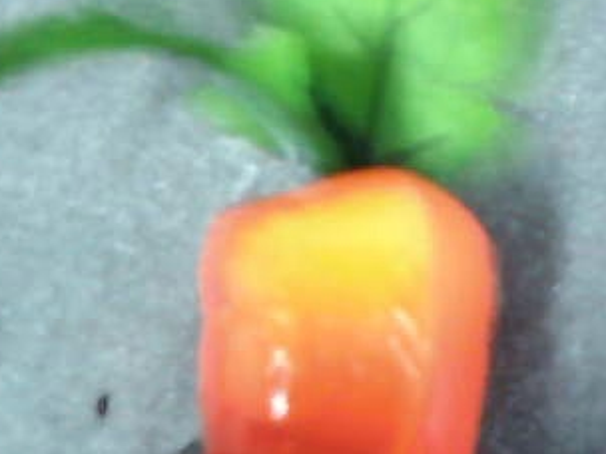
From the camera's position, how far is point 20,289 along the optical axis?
15.4 centimetres

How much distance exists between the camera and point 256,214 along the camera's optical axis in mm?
108

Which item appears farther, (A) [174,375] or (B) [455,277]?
(A) [174,375]

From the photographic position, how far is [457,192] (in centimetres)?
14.3

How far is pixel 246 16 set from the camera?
15.8 cm

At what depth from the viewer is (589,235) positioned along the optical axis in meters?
0.137

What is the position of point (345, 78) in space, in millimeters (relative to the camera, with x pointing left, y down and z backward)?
(-6, -20, -121)

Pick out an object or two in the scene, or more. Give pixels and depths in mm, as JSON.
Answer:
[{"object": "carrot", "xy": [351, 409], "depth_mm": 96}]

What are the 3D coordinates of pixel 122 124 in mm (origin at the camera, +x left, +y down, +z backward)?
(31, -18, -158)

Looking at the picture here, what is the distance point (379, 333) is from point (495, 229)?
0.051m

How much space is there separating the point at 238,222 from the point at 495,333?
4.9cm

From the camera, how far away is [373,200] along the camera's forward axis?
0.345 ft

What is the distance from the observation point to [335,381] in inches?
3.78

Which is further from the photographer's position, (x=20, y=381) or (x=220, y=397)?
(x=20, y=381)

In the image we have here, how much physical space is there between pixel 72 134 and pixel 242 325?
0.240 feet

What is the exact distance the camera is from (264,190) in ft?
0.492

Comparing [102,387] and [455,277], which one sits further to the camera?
[102,387]
